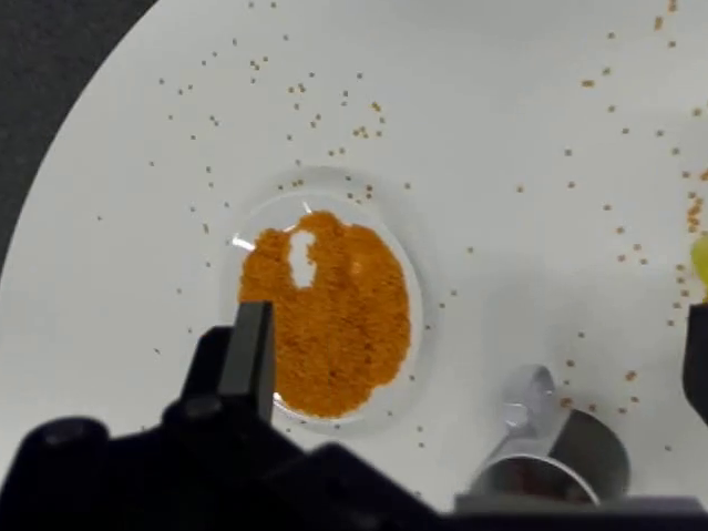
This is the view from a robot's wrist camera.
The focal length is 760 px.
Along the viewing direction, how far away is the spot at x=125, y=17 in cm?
163.7 centimeters
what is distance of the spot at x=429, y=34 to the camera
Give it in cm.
55.5 centimeters
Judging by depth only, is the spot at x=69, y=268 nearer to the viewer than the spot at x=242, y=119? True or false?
false
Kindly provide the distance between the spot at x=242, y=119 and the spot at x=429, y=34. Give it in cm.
17.8 centimeters
